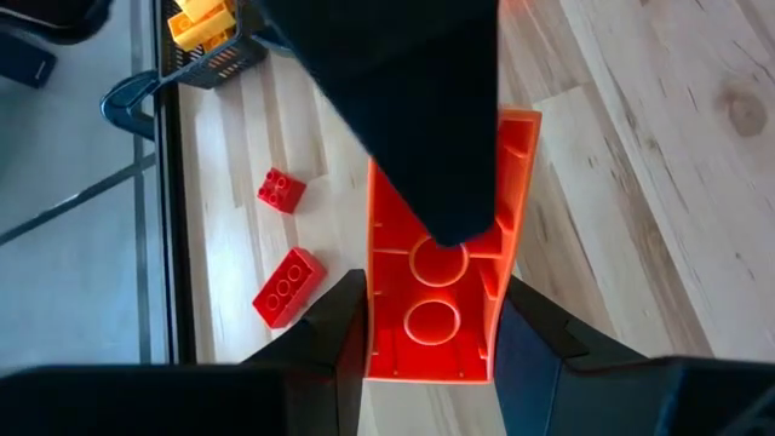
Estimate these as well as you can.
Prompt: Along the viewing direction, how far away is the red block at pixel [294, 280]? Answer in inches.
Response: From the lens, the red block at pixel [294, 280] is about 12.8in away.

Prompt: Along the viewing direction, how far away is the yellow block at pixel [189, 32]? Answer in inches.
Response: From the lens, the yellow block at pixel [189, 32] is about 15.9in away.

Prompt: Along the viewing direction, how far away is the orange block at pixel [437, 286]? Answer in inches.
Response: From the lens, the orange block at pixel [437, 286] is about 3.6in away.

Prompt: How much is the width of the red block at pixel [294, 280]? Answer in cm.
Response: The real width of the red block at pixel [294, 280] is roughly 3.6cm.

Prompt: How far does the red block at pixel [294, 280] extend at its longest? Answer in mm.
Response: Based on the photo, the length of the red block at pixel [294, 280] is estimated at 69mm.

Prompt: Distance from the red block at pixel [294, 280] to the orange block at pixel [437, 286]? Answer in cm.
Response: The distance from the orange block at pixel [437, 286] to the red block at pixel [294, 280] is 25.4cm.

